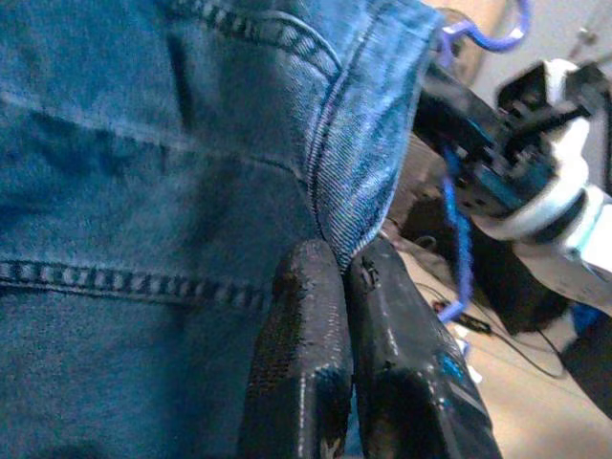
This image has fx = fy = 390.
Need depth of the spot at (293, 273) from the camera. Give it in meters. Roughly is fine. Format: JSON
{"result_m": 0.07}

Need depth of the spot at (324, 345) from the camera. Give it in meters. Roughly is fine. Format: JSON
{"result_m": 0.06}

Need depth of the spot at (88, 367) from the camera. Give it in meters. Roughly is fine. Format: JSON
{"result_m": 0.14}

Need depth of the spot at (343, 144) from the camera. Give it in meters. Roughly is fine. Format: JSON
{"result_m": 0.10}

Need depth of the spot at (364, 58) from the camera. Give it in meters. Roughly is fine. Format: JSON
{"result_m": 0.12}

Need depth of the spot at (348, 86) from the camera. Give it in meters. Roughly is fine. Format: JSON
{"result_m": 0.11}

